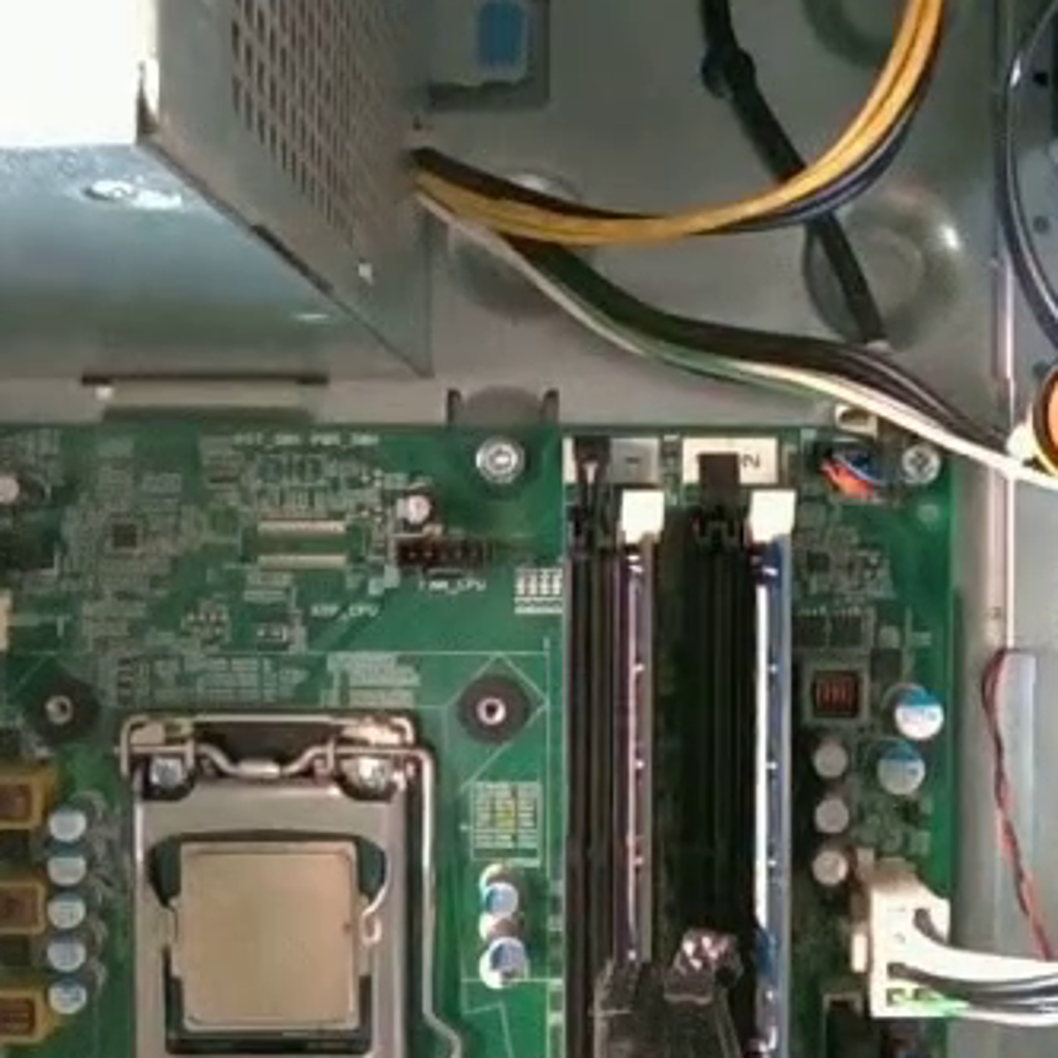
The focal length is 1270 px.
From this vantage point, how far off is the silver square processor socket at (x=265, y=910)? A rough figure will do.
About 21 cm.
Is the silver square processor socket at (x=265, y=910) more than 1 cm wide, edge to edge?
Yes.
